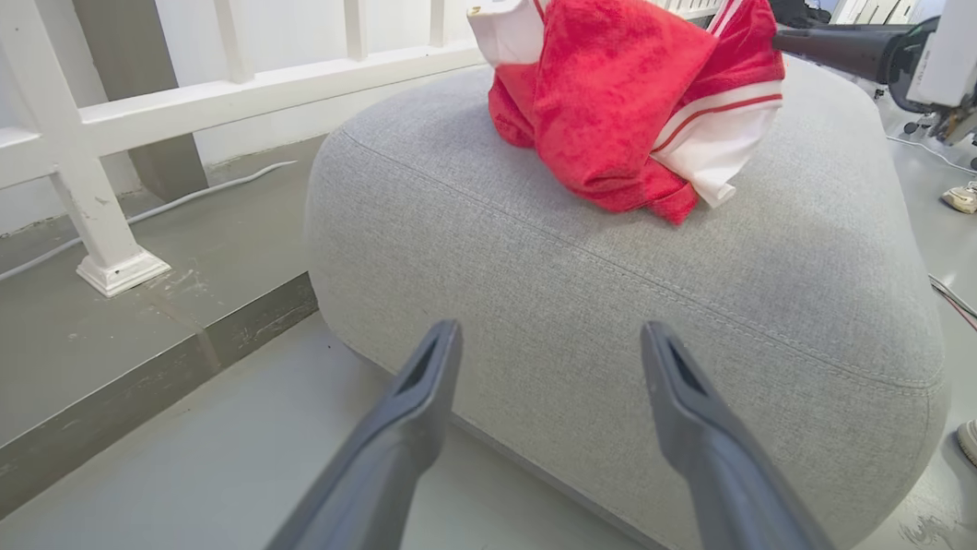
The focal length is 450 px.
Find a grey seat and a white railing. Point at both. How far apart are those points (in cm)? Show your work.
Grey seat: pixel (647, 298), depth ≈ 29.8 cm
White railing: pixel (85, 132), depth ≈ 42.8 cm
Gap in the image plane ≈ 55.3 cm
Depth gap = 42.8 − 29.8 = 13.0 cm
Straight-line distance = √(gap in the image plane² + depth gap²) = √(55.3² + 13.0²) = 56.8 cm
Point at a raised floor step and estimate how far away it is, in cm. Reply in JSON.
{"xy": [131, 381], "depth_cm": 44.3}
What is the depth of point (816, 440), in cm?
27.9
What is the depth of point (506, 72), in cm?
30.9
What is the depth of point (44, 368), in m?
0.42
